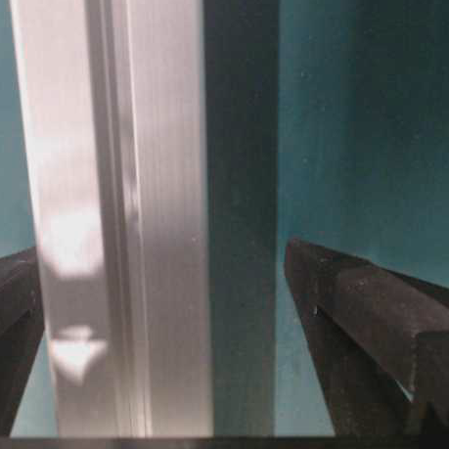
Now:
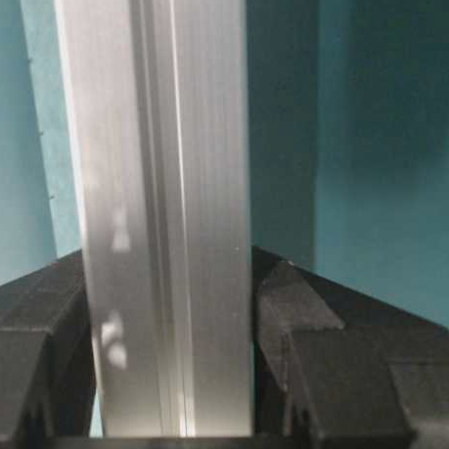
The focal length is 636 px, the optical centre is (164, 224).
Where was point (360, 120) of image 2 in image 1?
[384, 118]
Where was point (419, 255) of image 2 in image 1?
[444, 272]
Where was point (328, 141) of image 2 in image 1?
[347, 140]
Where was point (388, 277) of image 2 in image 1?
hidden
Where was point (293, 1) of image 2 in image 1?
out of view
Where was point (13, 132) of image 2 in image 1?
out of view
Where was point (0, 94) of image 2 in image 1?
out of view
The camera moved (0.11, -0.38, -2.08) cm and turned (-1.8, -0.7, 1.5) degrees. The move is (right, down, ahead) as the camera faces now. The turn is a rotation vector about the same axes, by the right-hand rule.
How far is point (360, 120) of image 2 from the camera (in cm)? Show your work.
In image 1: (384, 118)
Lens distortion: small
With the camera's turn undone = (384, 118) rotated by (1.8, 0.7, -1.5) degrees = (391, 91)
Disparity in x = 391 − 360 = 31 px
Pixels from centre = 391 − 164 = 227 px
Depth = (focal length × move right − pixels from centre × move ahead) ÷ disparity = (636 × 0.11 − 227 × (-2.08)) ÷ 31 = (69.96 − (-472.16)) ÷ 31 = 542.12 ÷ 31 = 17.5 cm
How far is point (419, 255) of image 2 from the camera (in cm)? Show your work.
In image 1: (444, 272)
Lens distortion: small
With the camera's turn undone = (444, 272) rotated by (1.8, 0.7, -1.5) degrees = (454, 245)
Disparity in x = 454 − 419 = 35 px
Pixels from centre = 454 − 164 = 290 px
Depth = (focal length × move right − pixels from centre × move ahead) ÷ disparity = (636 × 0.11 − 290 × (-2.08)) ÷ 35 = (69.96 − (-603.2)) ÷ 35 = 673.16 ÷ 35 = 19.2 cm
